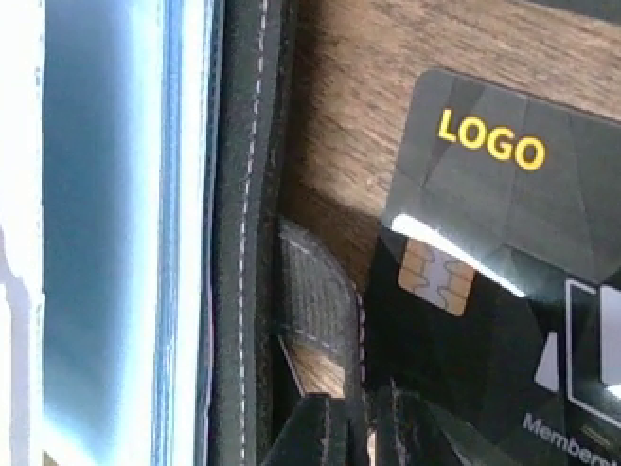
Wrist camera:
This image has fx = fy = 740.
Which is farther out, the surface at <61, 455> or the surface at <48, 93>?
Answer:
the surface at <61, 455>
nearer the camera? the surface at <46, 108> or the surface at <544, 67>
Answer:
the surface at <544, 67>
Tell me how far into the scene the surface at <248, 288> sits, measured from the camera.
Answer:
113 mm
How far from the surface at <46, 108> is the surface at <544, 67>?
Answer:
72 mm
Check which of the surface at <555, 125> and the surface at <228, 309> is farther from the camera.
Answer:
the surface at <228, 309>
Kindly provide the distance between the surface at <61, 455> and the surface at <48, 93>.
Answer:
65 mm
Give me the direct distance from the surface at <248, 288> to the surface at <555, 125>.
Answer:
51 mm
